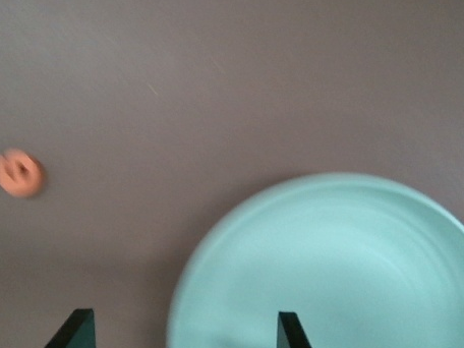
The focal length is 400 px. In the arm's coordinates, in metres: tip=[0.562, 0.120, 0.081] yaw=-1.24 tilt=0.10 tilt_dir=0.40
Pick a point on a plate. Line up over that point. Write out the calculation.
Plate: at (364, 264)
Going straight down, the gripper lands at: (195, 287)
Offset right in the image: about 0.104 m
Offset up in the image: about 0.008 m
Image right, in the arm's axes = (cos(yaw), sin(yaw)) = (cos(-1.24), sin(-1.24)) = (0.325, -0.946)
Image up, in the arm's axes = (-sin(yaw), cos(yaw)) = (0.946, 0.325)
Move = offset right * image right + offset up * image up = 0.104 * (0.325, -0.946) + 0.008 * (0.946, 0.325) = (0.041, -0.096) m
New position = tip + move = (0.562, 0.120) + (0.041, -0.096) = (0.603, 0.024) m
Length of the move = sqrt(0.041^2 + (-0.096)^2) = 0.104 m
Already lined up (within 0.02 m)? 0.104 >= 0.02, so no
